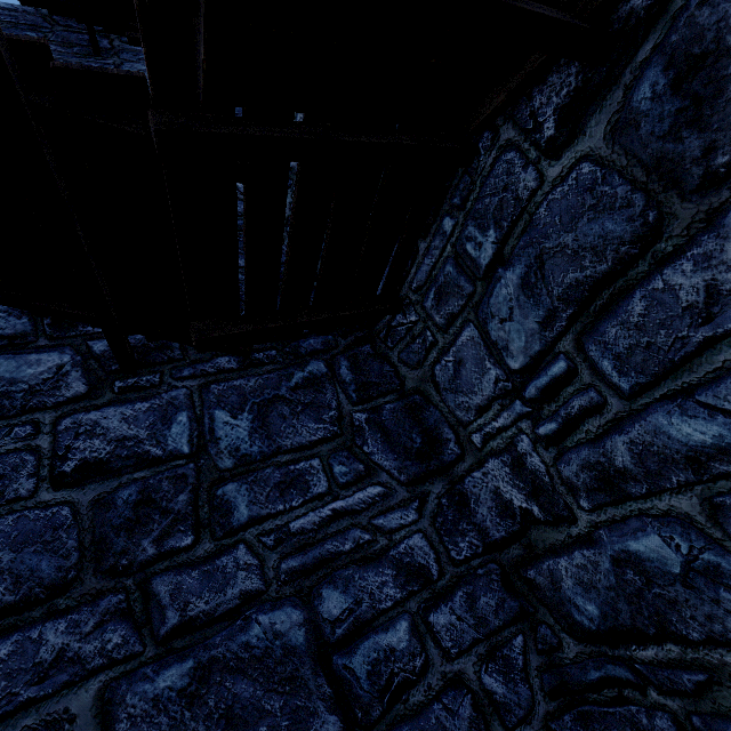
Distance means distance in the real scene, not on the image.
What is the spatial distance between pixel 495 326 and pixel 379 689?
7.66ft

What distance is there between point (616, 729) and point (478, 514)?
4.39ft

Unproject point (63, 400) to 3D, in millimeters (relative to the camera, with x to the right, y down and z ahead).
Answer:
(-2212, 255, 2676)

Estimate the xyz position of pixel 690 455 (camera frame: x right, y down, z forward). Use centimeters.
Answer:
(140, 39, 157)

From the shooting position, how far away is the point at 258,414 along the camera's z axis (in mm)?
3000

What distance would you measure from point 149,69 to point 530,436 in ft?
8.53

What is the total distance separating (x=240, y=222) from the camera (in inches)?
170

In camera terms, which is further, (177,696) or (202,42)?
(177,696)

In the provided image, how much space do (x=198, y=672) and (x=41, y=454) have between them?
1.71 m

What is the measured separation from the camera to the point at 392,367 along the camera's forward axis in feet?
11.3

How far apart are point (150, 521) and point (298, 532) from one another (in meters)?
0.97

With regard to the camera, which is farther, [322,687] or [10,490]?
[10,490]

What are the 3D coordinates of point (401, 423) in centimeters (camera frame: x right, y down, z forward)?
(32, 51, 323)

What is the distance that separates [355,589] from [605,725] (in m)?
1.66

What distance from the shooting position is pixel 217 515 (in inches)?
98.5

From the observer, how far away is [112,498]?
2402 millimetres

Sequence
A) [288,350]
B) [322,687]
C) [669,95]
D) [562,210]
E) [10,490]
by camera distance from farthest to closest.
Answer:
[288,350] > [10,490] > [322,687] > [562,210] > [669,95]

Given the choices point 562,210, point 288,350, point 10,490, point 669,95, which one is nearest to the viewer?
point 669,95

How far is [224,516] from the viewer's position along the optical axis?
2.51 metres

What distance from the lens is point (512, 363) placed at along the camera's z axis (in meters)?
2.32

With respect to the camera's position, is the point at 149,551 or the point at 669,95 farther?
the point at 149,551

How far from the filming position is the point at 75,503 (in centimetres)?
234

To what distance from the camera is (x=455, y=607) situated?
2.55m
